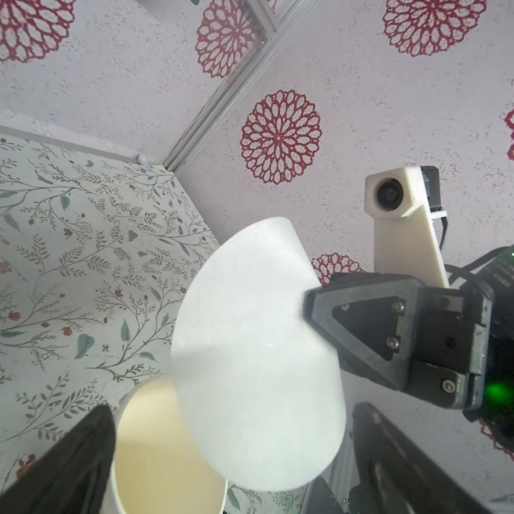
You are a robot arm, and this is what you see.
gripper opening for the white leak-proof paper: 78 mm
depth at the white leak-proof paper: 136 mm
